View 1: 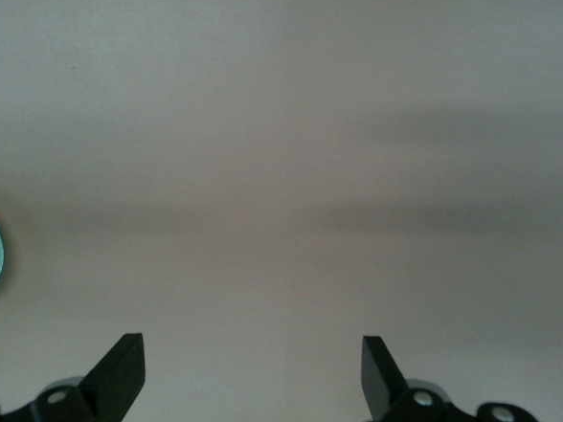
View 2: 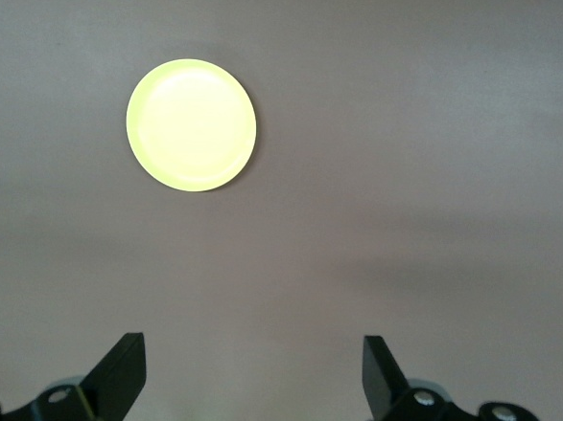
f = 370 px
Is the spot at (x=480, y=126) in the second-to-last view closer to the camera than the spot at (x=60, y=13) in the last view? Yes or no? yes
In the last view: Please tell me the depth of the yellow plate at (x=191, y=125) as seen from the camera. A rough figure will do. 0.54 m
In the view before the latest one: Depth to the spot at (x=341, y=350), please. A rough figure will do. 0.48 m
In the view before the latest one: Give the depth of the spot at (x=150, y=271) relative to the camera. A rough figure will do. 0.46 m
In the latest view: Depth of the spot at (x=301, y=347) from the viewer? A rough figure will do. 0.62 m
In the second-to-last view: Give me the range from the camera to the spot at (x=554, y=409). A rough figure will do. 0.49 m
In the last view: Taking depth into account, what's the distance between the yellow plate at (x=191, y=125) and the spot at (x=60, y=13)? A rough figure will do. 0.23 m
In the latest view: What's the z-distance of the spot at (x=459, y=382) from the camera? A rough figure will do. 0.64 m
